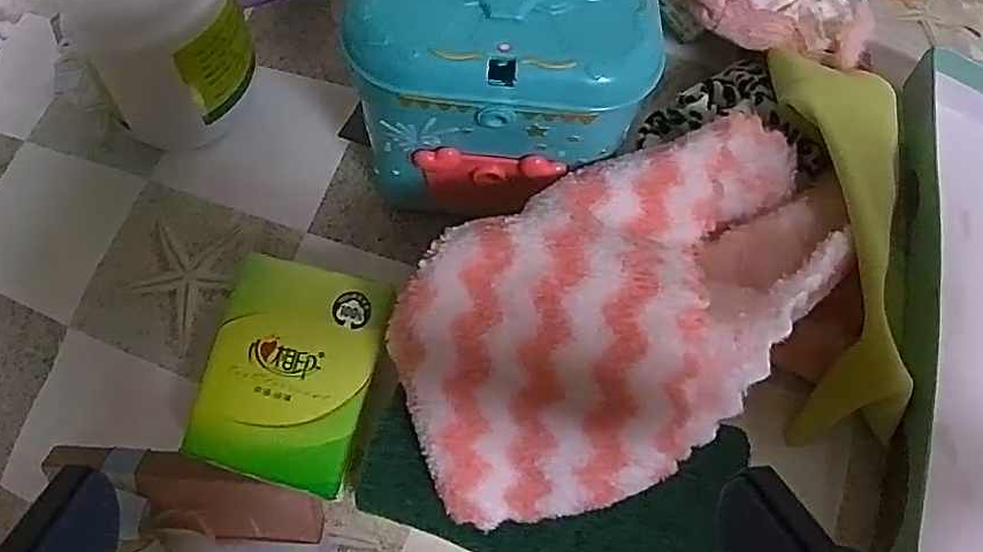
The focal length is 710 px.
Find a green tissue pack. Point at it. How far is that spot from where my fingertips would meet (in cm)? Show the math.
Where the fingertips would meet: at (413, 452), depth ~ 13.1 cm
Green tissue pack: at (287, 380), depth ~ 19.2 cm
Forward = object depth - fingertip depth = 19.2 - 13.1 = 6.1 cm
Right of the fingertips ~ -3.5 cm
Down from the fingertips ~ -0.4 cm
Straight-line distance = sqrt(forward**2 + right**2 + down**2) = sqrt(6.1**2 + (-3.5)**2 + (-0.4)**2) = 7.0 cm
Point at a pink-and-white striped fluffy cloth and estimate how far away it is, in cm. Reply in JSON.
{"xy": [574, 343], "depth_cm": 15.0}
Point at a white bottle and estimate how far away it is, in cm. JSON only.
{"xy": [152, 16], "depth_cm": 19.0}
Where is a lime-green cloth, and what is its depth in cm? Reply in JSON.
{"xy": [850, 109], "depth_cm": 19.8}
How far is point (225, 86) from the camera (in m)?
0.231
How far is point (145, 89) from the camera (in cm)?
21.4
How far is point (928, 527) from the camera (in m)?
0.184
